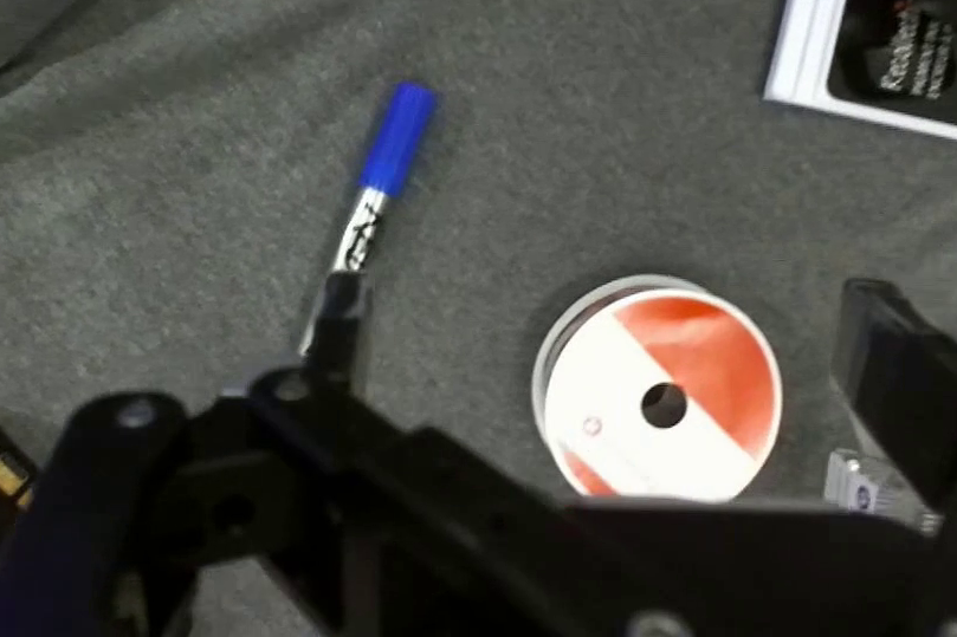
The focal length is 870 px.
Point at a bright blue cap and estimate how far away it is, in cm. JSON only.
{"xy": [400, 138], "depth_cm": 34.2}
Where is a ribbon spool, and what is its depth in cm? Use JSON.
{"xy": [657, 394], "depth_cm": 36.0}
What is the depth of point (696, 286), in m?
0.375
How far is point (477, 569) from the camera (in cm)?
7.8
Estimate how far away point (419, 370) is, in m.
0.369
